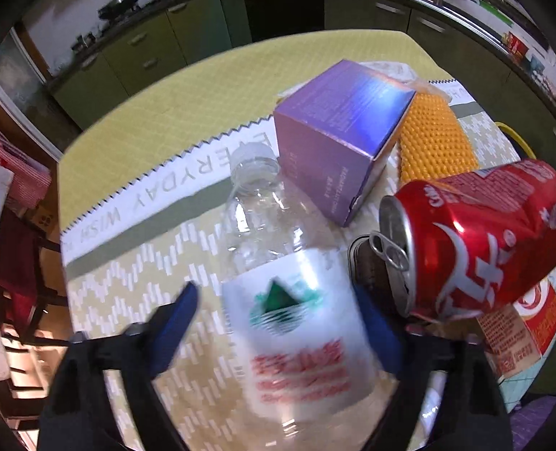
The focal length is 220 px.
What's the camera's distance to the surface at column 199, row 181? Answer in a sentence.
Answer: The range from the camera to the surface at column 199, row 181 is 17.7 cm.
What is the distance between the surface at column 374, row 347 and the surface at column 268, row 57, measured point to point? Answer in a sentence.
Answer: The actual distance between the surface at column 374, row 347 and the surface at column 268, row 57 is close to 30.5 cm.
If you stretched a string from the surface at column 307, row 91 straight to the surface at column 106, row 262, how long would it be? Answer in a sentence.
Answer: The 3D distance between the surface at column 307, row 91 and the surface at column 106, row 262 comes to 21.5 cm.
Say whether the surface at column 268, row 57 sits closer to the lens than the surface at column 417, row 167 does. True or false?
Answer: False.
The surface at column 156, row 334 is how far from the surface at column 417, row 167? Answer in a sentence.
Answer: Going straight from the surface at column 417, row 167 to the surface at column 156, row 334 covers 19.1 cm.
